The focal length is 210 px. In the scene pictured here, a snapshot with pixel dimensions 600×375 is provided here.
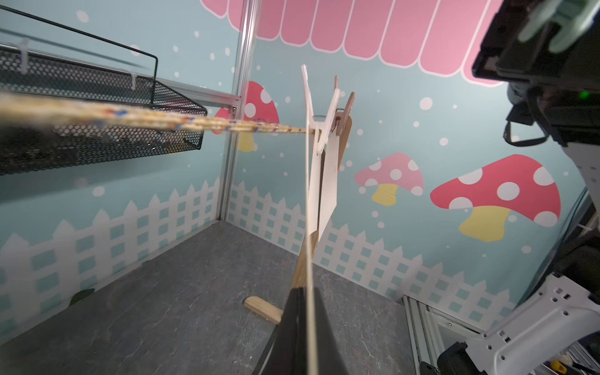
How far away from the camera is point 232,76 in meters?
0.699

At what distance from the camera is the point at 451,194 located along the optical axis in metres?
0.600

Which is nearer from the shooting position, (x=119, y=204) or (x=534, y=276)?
(x=119, y=204)

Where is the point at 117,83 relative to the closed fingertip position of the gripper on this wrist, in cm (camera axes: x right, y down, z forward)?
(-34.3, -22.0, 29.0)

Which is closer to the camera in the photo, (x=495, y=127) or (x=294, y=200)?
(x=495, y=127)

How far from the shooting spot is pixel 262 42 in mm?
680

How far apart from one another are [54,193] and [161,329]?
310mm

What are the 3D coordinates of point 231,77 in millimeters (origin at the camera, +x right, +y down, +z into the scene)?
(-237, -326, 696)

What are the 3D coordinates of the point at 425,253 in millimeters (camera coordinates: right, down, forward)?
(384, 211, 657)

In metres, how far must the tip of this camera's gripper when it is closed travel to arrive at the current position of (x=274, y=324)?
0.484

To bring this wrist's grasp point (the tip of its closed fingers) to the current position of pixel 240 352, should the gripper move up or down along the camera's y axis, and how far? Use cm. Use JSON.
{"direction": "down", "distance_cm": 27.2}

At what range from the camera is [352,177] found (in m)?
0.681

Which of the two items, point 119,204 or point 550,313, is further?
point 119,204

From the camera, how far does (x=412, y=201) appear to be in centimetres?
63.6

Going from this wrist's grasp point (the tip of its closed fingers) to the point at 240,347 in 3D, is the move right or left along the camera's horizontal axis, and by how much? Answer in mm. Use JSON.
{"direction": "left", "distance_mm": 129}

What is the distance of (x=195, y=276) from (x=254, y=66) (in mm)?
630

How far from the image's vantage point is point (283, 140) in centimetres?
72.8

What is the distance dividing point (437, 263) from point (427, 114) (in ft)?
1.402

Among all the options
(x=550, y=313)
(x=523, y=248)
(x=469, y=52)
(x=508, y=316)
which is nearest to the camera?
(x=550, y=313)

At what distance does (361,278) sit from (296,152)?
480 millimetres

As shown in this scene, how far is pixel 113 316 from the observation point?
1.377 feet

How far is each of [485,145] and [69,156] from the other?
2.686ft

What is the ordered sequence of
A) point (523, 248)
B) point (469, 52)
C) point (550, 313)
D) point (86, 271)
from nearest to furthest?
point (550, 313) → point (86, 271) → point (469, 52) → point (523, 248)

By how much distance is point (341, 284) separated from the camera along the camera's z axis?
679 millimetres

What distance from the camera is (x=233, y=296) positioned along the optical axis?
533 mm

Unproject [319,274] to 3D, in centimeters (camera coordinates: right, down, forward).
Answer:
(5.4, 28.7, 69.2)
